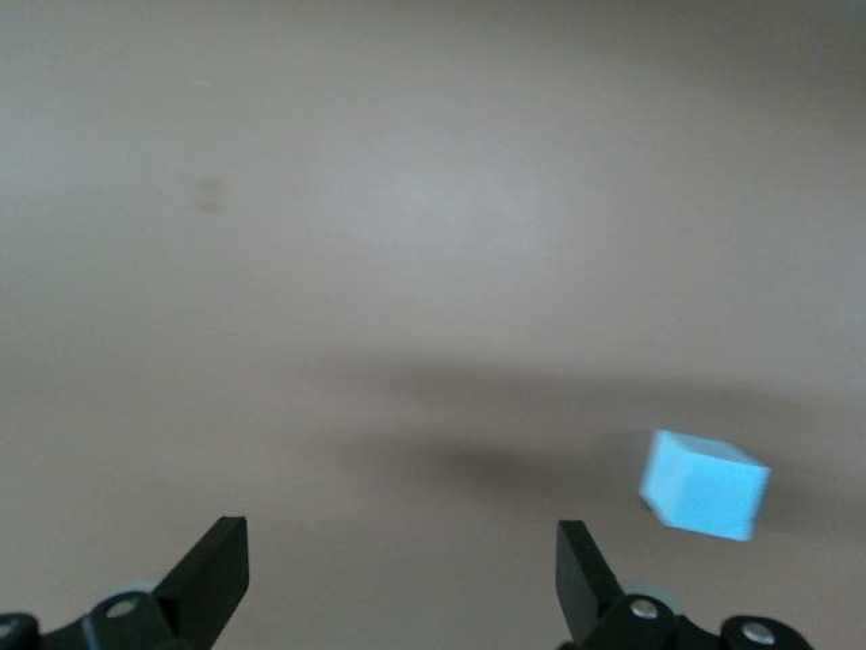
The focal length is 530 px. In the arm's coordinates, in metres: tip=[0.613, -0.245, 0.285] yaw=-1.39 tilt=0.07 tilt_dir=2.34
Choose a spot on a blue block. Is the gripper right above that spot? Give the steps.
Blue block: at (701, 486)
Where the gripper would land: (446, 359)
Gap right in the picture ≈ 0.197 m
Gap up in the picture ≈ -0.093 m
Picture right, in the arm's axes = (cos(yaw), sin(yaw)) = (cos(-1.39), sin(-1.39)) = (0.180, -0.984)
Picture up, in the arm's axes = (-sin(yaw), cos(yaw)) = (0.984, 0.180)
Move = gap right · picture right + gap up · picture up = 0.197 · (0.180, -0.984) + (-0.093) · (0.984, 0.180) = (-0.056, -0.211) m
Goal = tip + move = (0.613, -0.245) + (-0.056, -0.211) = (0.557, -0.456) m
Length of the move = √((-0.056)² + (-0.211)²) = 0.218 m
Lined up (within 0.02 m)? 0.218 ≥ 0.02, so no
